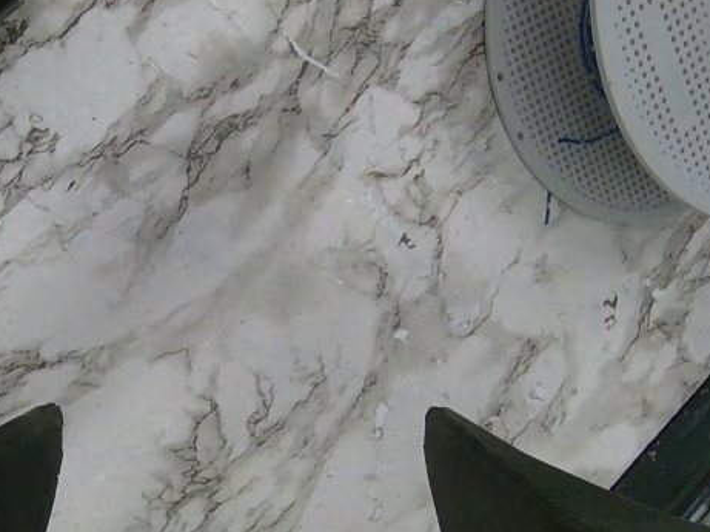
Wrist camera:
Input: In the approach direction, what's the distance between the fingertips and the spool near column 643, row 136? Roughly is fine.
Output: Ignoring sideways offset, the spool near column 643, row 136 is ahead of the fingertips along the approach axis by 5 in.
Input: Left/right offset of the spool near column 643, row 136 with respect to the end effector? Roughly is fine.
Output: The lateral shift required before the jaws line up with the spool near column 643, row 136 is 6 in right.
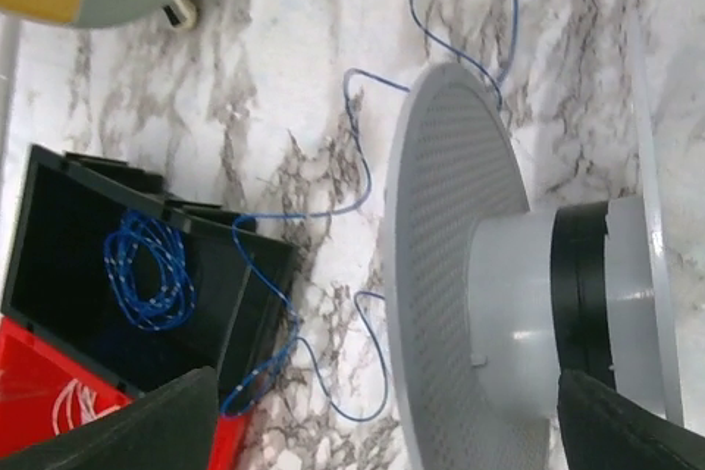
Input: In the approach direction, what's the distance between the fingertips and the perforated wide flange near column 439, row 197? Roughly is fine.
Output: Ignoring sideways offset, the perforated wide flange near column 439, row 197 is ahead of the fingertips along the approach axis by 2 in.
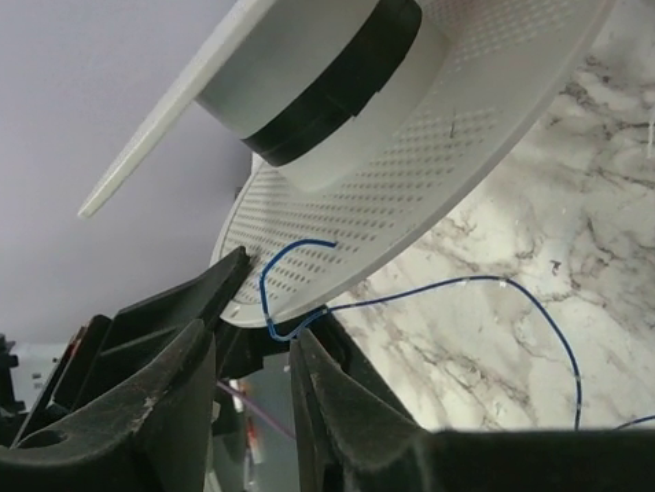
Input: In the approach direction, what's the distance between the fingertips and the perforated wide flange near column 522, row 3? Roughly is fine.
Output: Ignoring sideways offset, the perforated wide flange near column 522, row 3 is ahead of the fingertips along the approach axis by 3 in.
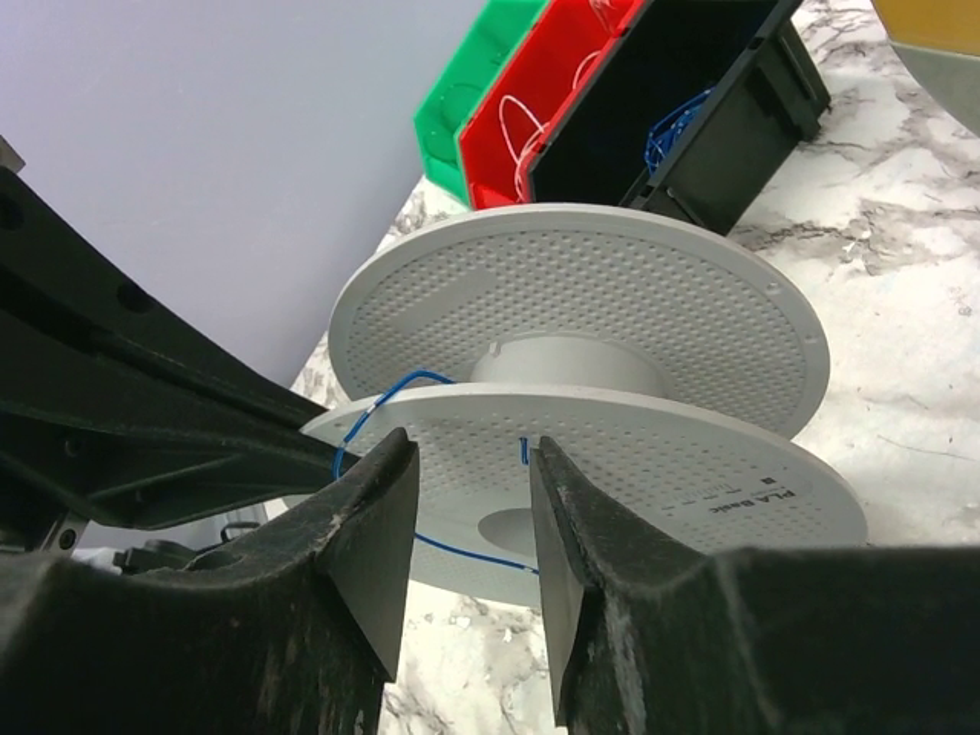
Input: In the approach direction, what's the distance between the fingertips and the black bin near column 682, row 46? Roughly is fine.
Output: Ignoring sideways offset, the black bin near column 682, row 46 is ahead of the fingertips along the approach axis by 13 in.
